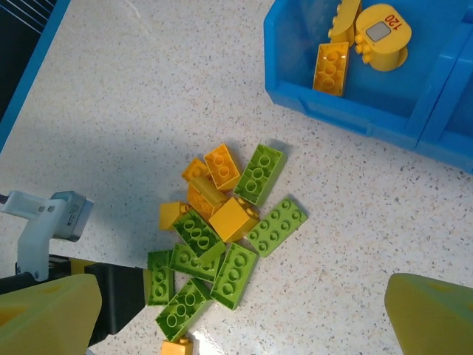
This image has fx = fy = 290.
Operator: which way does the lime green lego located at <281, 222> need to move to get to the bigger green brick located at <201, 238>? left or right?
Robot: left
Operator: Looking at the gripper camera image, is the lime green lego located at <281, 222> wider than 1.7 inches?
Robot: No
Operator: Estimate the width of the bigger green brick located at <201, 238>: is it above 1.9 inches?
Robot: No
